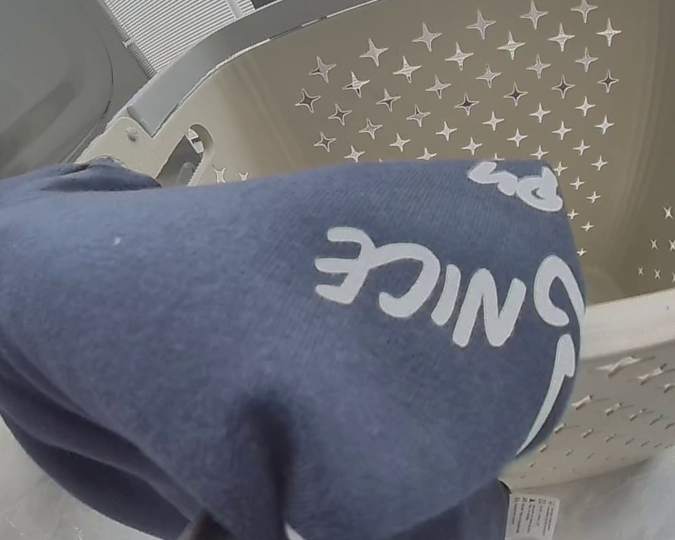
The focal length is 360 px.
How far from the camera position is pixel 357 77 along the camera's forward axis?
9.81 inches

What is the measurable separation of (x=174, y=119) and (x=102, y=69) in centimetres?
23.2

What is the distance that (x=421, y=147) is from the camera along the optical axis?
0.961 ft

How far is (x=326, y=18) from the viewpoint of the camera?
21.8 centimetres

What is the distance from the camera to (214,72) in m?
0.22

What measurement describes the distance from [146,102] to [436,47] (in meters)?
0.20

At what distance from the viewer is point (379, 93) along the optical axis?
259mm

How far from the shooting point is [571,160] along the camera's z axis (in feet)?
0.93

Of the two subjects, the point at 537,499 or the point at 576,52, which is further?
the point at 537,499

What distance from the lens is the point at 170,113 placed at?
0.19m

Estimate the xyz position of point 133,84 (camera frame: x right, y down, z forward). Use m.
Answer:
(-0.236, -0.224, 0.347)

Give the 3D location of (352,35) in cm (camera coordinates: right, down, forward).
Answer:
(1.6, -16.6, 22.7)

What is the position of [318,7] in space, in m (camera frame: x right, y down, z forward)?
(-0.007, -0.182, 0.213)

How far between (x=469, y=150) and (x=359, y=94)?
104 mm

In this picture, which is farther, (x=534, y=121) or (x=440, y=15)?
(x=534, y=121)

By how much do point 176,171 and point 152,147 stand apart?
0.02m

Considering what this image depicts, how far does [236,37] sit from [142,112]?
0.333 ft

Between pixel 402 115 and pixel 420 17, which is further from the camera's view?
pixel 402 115

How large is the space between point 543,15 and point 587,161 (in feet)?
0.44

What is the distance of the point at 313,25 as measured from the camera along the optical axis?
221mm

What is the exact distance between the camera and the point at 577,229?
1.108 ft
